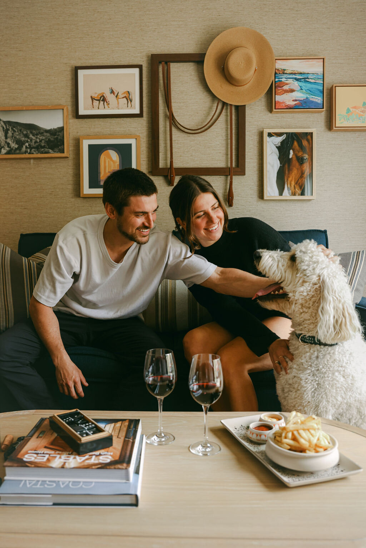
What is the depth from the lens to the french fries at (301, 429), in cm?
73.5
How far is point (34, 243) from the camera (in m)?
2.260
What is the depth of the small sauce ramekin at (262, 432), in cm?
84.9
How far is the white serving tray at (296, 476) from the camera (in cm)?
72.6
